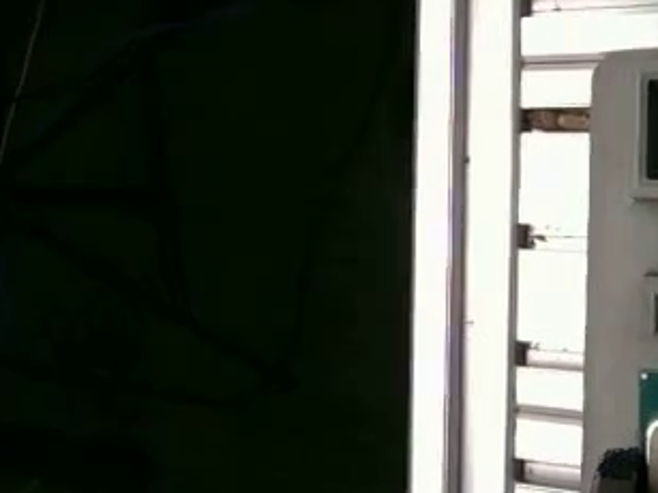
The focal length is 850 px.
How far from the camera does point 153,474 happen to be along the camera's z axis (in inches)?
50.32

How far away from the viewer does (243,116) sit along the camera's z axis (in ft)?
3.917

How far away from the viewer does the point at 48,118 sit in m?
1.351

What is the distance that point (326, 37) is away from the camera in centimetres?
113.5

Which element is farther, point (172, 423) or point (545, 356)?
point (172, 423)

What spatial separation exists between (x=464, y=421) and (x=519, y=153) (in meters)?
0.088

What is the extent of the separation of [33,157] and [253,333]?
484 mm

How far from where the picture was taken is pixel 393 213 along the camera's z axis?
3.633ft

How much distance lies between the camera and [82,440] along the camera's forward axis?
133.6 centimetres

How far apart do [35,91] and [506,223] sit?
123.7 cm

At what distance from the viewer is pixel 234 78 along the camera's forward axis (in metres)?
1.197

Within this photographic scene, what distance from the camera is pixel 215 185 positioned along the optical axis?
3.996 ft

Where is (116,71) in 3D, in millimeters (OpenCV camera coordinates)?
(-324, -268, 1288)

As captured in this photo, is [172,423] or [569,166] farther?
[172,423]

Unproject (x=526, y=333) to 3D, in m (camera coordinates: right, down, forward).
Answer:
(0.062, 0.027, 0.271)

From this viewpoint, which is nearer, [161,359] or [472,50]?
[472,50]

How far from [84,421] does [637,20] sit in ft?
4.015

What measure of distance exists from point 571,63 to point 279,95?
93.0cm

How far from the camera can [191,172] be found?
1236 mm

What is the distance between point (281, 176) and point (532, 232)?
0.915 m

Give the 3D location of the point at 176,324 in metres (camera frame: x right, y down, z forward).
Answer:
(-0.220, 0.111, 1.255)
